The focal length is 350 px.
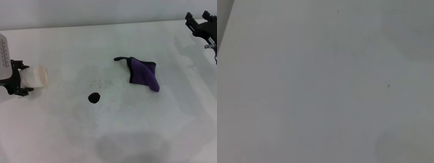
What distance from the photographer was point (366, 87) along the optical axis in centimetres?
32.3

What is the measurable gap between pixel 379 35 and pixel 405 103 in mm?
75

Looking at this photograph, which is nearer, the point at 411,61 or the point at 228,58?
the point at 411,61

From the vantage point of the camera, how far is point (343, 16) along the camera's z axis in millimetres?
366

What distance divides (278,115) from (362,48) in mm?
106

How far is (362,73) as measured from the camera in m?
0.33

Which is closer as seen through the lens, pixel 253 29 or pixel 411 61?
pixel 411 61

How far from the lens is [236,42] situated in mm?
420

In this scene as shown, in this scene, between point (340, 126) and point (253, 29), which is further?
point (253, 29)

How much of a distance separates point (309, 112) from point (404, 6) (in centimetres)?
13.6

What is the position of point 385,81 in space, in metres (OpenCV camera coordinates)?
(0.054, 0.000, 0.317)

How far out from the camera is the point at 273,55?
1.274 feet

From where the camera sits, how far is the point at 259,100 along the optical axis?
0.37m

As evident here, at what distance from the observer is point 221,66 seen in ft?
1.36

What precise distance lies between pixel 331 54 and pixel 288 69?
48 mm

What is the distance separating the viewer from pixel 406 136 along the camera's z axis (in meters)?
0.29

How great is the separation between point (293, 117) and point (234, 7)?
0.18 m

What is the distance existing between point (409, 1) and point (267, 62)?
16.0cm

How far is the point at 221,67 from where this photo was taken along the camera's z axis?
1.355 feet

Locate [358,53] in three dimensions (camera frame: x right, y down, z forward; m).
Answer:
(0.032, -0.027, 0.341)

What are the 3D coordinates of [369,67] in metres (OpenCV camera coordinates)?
(0.041, -0.013, 0.329)
